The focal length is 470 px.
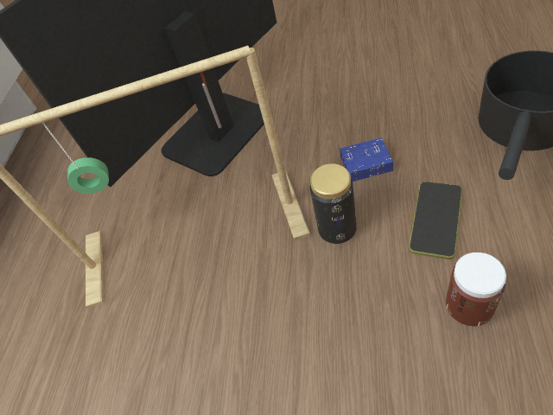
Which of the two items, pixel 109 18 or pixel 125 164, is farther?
pixel 125 164

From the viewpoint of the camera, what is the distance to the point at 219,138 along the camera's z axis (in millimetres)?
1015

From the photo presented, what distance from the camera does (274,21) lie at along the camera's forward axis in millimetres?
1064

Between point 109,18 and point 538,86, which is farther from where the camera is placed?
point 538,86

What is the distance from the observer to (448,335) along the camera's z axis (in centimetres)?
69.1

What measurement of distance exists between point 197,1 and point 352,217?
48.1 centimetres

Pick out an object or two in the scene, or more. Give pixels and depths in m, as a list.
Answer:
- box (366, 159): 0.888 m
- monitor (133, 50): 0.783 m
- jar (333, 203): 0.723 m

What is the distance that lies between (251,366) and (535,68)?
0.763 metres

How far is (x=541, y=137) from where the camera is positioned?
83.5 centimetres

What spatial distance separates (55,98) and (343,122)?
0.556 metres

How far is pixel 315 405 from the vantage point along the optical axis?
667 millimetres

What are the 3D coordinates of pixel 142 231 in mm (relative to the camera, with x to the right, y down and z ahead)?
(-262, 46, 918)

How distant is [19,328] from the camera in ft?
2.741

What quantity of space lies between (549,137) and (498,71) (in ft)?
0.543

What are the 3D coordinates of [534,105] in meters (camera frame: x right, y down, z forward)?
(0.505, -0.201, 0.923)

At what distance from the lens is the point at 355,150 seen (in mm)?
906

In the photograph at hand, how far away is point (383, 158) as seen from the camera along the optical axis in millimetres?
882

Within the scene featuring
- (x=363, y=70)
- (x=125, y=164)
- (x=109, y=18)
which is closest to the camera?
(x=109, y=18)
